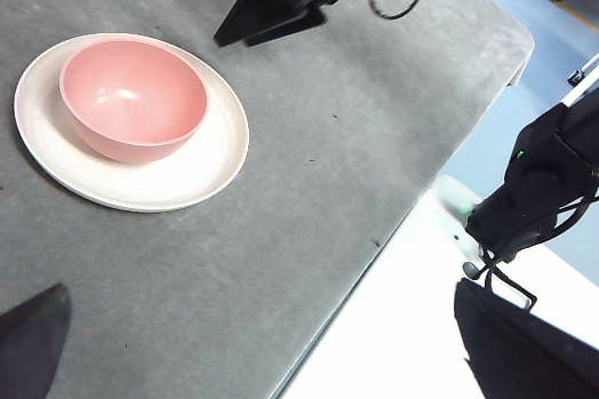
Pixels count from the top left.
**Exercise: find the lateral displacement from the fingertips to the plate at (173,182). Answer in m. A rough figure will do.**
Left by 0.08 m

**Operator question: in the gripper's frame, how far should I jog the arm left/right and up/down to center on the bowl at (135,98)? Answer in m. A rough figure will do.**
Left by 0.12 m; down by 0.04 m

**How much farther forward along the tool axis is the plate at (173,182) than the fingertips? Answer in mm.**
314 mm

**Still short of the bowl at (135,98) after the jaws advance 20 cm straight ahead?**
Yes

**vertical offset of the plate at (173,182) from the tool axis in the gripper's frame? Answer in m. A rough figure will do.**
Down by 0.10 m

